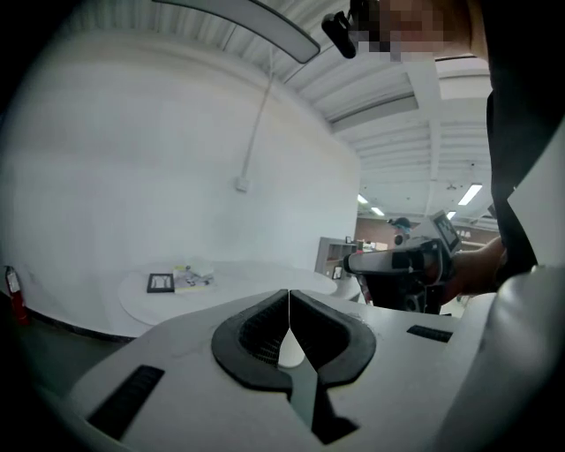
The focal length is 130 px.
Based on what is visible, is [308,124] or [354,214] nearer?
[308,124]

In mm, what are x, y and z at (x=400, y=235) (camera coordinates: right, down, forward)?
(204, 18, 194)

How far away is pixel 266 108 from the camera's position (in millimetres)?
955

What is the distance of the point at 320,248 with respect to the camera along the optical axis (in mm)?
1516

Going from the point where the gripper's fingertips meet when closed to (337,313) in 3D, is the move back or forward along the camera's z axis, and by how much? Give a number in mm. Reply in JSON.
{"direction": "back", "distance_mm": 44}

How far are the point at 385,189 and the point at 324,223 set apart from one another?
264.7 cm

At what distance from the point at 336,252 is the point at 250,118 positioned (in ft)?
5.821

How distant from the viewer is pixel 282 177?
114.0cm

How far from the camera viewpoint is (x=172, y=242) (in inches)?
26.66

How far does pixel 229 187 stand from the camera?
34.47 inches

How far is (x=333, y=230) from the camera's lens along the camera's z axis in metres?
1.689

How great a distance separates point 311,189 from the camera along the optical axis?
53.91 inches

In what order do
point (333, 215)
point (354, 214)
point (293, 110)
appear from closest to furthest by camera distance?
point (293, 110)
point (333, 215)
point (354, 214)

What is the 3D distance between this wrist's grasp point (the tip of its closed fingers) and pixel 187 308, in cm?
48.6

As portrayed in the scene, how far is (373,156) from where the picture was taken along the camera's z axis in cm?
193.6

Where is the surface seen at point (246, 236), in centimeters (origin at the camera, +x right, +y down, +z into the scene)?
(-29.5, 8.5, 98.6)

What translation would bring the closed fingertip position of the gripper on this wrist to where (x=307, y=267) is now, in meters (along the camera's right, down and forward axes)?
(0.240, 0.431, 1.338)

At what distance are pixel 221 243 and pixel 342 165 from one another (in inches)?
72.07

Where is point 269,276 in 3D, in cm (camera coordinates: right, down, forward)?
(-10.1, 33.0, 81.2)

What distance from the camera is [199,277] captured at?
0.567 meters

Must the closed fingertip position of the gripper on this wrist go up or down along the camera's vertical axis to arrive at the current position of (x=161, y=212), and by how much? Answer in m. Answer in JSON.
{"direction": "up", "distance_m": 0.129}

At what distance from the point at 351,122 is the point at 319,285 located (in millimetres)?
1781

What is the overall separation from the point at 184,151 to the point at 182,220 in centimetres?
44.0

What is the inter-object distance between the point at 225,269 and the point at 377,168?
117.22 inches

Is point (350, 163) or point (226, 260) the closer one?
point (226, 260)

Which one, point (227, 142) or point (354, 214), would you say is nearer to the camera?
point (227, 142)

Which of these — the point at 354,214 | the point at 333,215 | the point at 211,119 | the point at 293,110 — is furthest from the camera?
the point at 354,214
